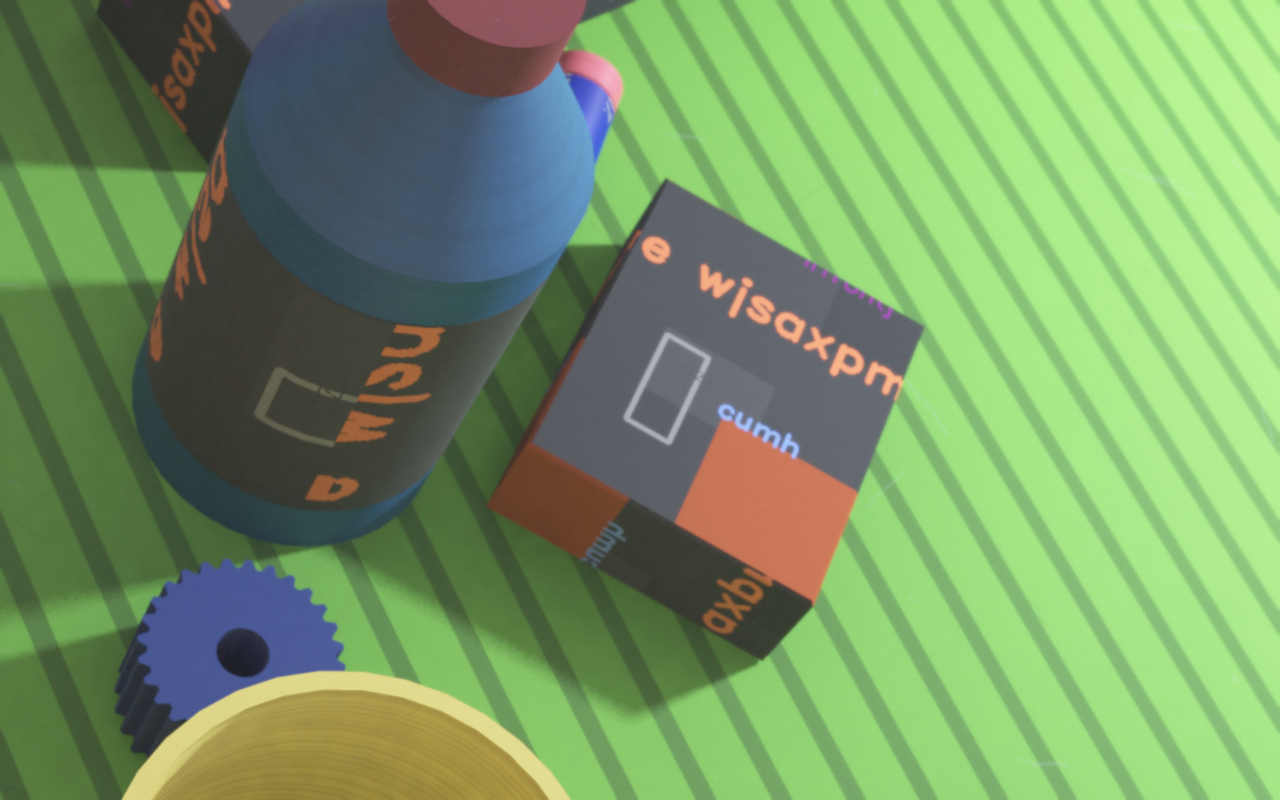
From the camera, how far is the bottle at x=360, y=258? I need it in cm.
Approximately 41.3 centimetres
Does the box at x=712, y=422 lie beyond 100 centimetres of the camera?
No
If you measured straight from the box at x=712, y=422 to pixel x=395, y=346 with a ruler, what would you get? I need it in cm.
Approximately 9.9 centimetres
